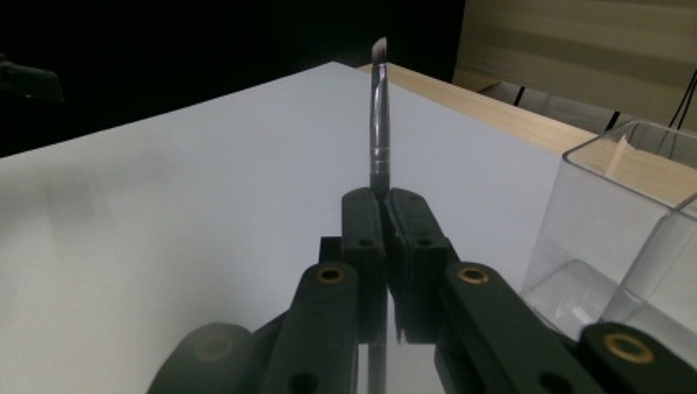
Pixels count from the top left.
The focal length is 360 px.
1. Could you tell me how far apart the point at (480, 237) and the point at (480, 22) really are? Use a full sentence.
A string stretched from the point at (480, 237) to the point at (480, 22) would measure 59.5 inches.
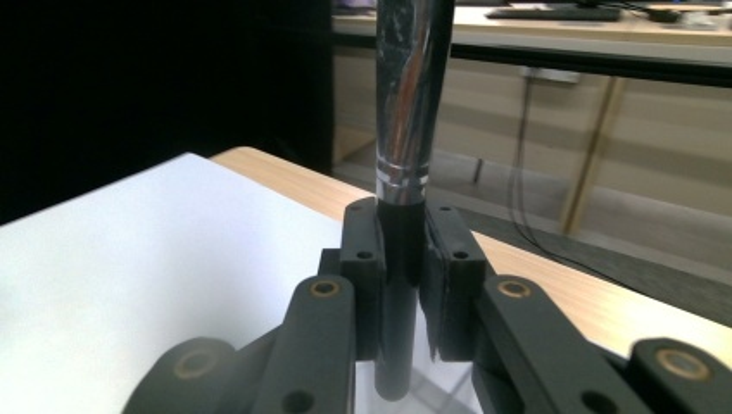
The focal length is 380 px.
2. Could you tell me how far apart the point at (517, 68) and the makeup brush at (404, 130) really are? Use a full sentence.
A string stretched from the point at (517, 68) to the makeup brush at (404, 130) would measure 52.6 inches.
